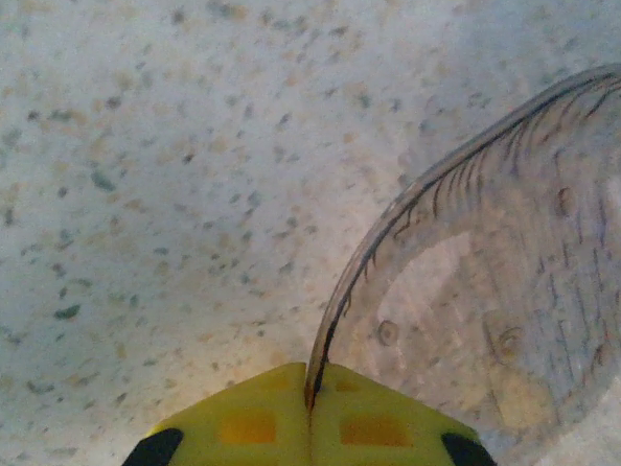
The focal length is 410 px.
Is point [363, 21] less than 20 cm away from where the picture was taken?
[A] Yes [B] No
[A]
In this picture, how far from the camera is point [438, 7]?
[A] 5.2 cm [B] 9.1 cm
[B]
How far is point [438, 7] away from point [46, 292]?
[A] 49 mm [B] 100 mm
[B]
